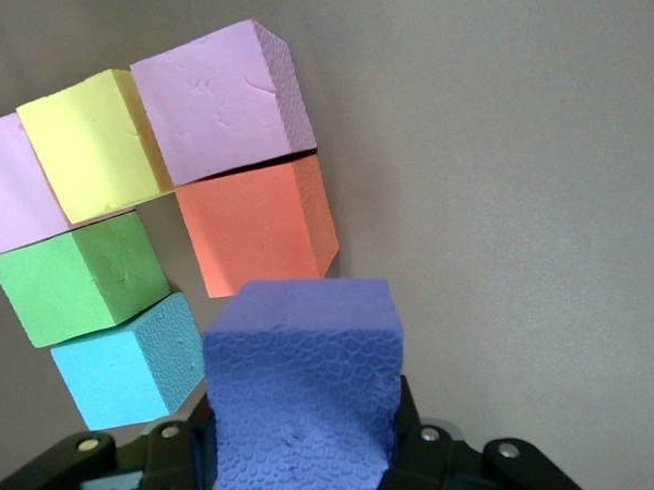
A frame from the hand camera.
Query: How far is the purple block seen at (304, 401) from me, looking through this camera?
Result: 0.12 metres
Query: Measure how far the blue block seen at (129, 363) and the green block seen at (79, 277) are from each other.
Result: 0.06 metres
Query: Which is the far one, the blue block seen at (129, 363) or the orange block seen at (260, 227)?
Result: The blue block
Query: Between point (262, 39) and the green block seen at (79, 277), which is at greater depth?
Result: The green block seen at (79, 277)
Query: Which is farther away in this picture, point (595, 174) or point (560, 452)?
Result: Point (560, 452)
Query: Report the point-to-point distance between the pink block seen at (221, 103) and the yellow block seen at (90, 145).
Result: 0.07 metres
Query: Can you tell how far the pink block seen at (221, 103) is from the camera?
Result: 0.19 metres
Query: Point (443, 68) is how far from the camera?
Result: 0.22 metres
